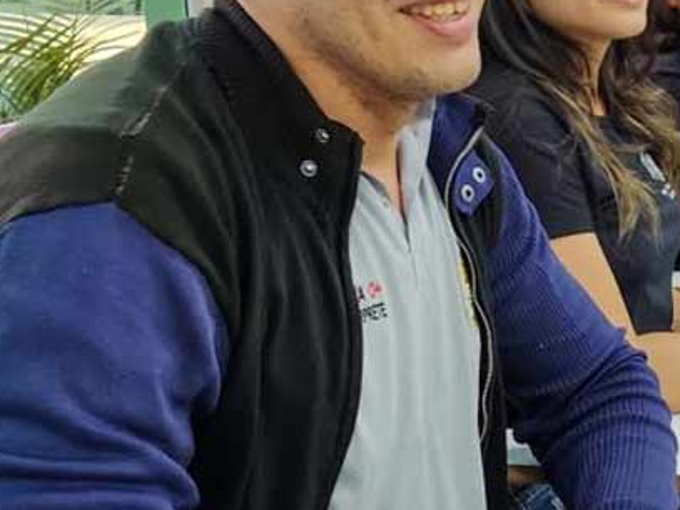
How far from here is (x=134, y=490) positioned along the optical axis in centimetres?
89

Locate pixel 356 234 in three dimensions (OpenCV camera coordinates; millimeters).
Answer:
(12, -14, 1120)

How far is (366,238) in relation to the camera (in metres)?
1.13

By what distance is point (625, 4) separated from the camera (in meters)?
1.91

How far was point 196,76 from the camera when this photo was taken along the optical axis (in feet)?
3.49

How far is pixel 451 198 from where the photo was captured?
1.24 metres

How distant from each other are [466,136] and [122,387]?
0.49 meters

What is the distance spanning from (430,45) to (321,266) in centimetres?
19

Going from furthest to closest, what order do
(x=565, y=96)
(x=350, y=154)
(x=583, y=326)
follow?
1. (x=565, y=96)
2. (x=583, y=326)
3. (x=350, y=154)

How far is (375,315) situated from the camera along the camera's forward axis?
1.10 meters

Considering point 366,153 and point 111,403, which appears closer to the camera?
point 111,403

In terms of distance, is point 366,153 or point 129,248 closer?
point 129,248

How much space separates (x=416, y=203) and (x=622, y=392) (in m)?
0.30

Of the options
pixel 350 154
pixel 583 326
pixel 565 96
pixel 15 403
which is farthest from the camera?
pixel 565 96

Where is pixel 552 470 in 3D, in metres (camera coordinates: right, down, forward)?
(0.19, 0.19, 1.39)

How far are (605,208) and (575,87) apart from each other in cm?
18

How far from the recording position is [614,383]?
1370 millimetres

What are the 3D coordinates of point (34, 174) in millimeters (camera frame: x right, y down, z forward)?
(-178, -47, 947)

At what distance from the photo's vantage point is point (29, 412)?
34.0 inches

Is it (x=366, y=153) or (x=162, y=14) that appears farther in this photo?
(x=162, y=14)

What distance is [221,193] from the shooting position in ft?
3.26

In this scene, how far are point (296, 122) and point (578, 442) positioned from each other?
446 mm

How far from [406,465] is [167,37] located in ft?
1.12
